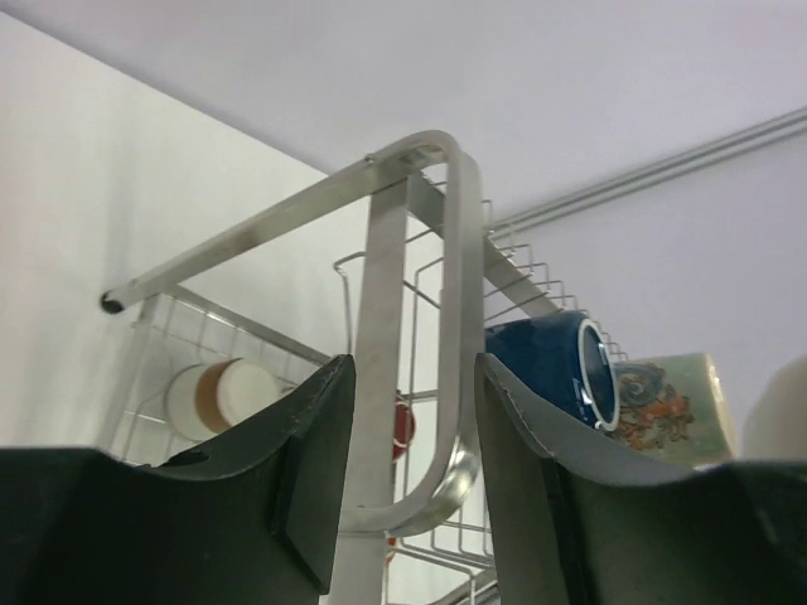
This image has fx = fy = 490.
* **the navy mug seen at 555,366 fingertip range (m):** 0.155
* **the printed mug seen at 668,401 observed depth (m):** 0.316
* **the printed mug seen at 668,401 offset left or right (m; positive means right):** 0.166
